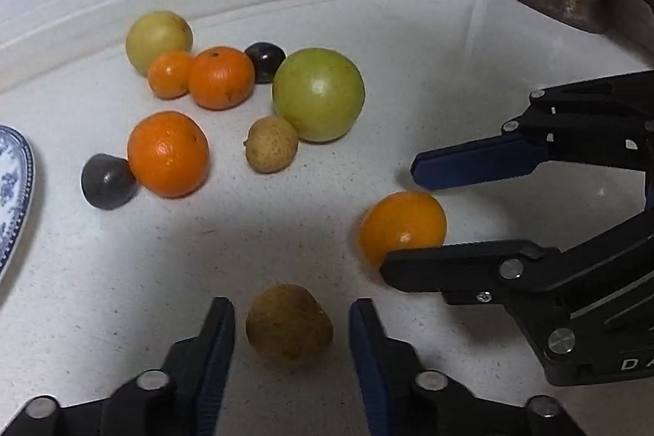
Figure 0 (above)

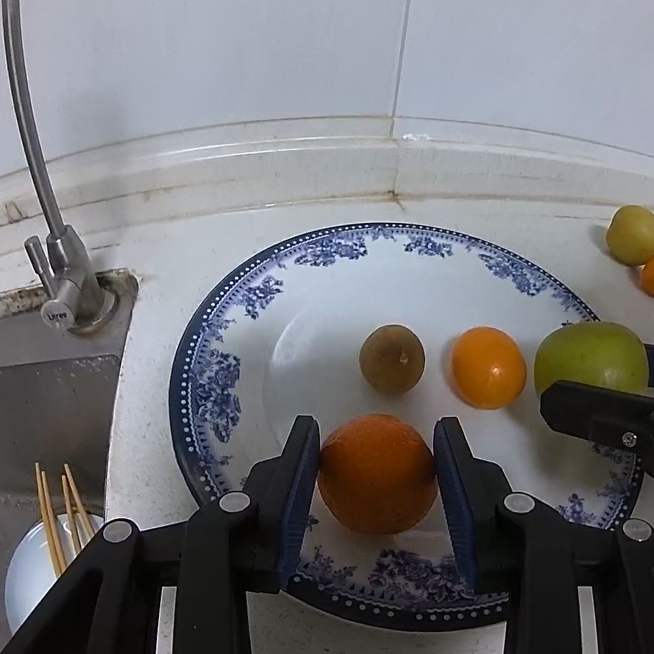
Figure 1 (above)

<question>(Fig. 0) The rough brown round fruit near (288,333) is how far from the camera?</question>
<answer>I'd say 11.2 cm.</answer>
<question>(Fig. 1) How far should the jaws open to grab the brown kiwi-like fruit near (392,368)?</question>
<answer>About 2.8 cm.</answer>
